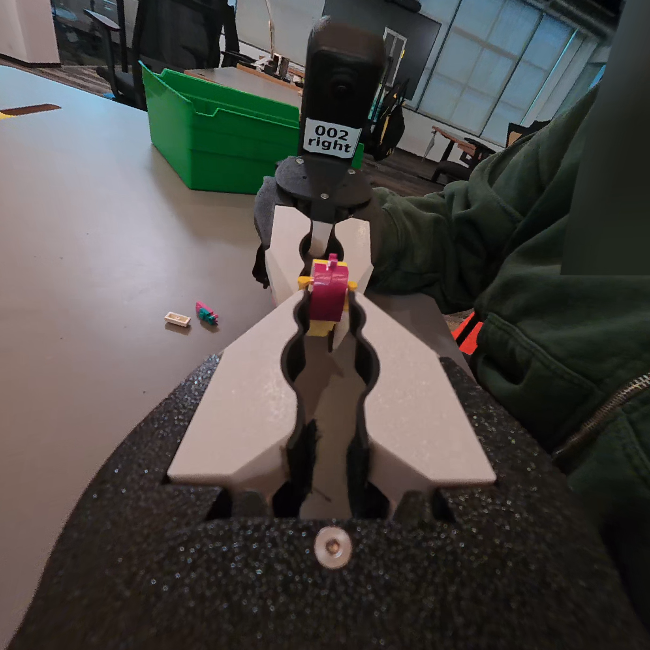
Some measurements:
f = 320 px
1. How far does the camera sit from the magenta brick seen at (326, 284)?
~14.1 centimetres
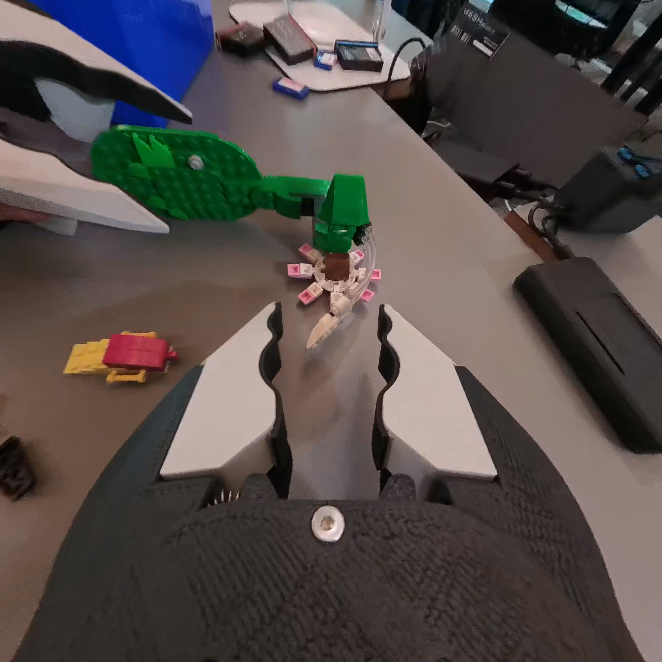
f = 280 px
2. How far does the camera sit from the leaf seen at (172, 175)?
~16.2 centimetres
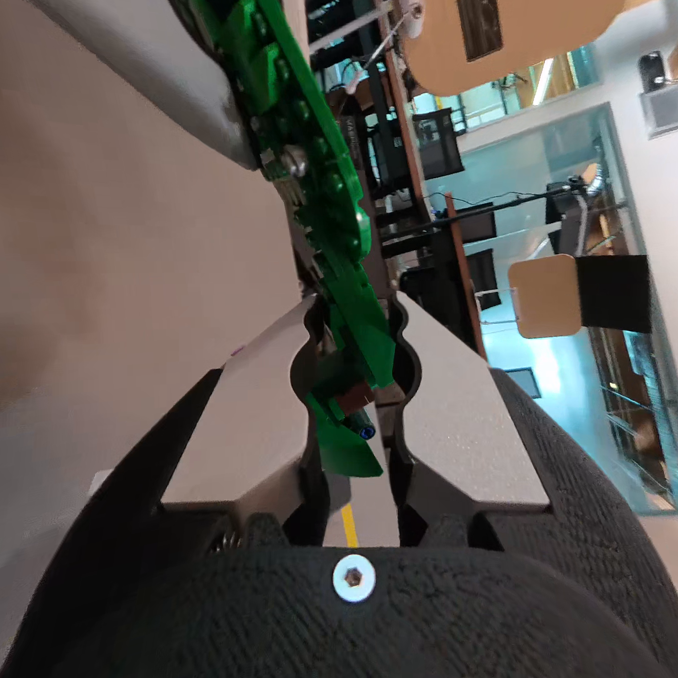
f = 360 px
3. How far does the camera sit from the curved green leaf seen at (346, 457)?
~13.2 centimetres
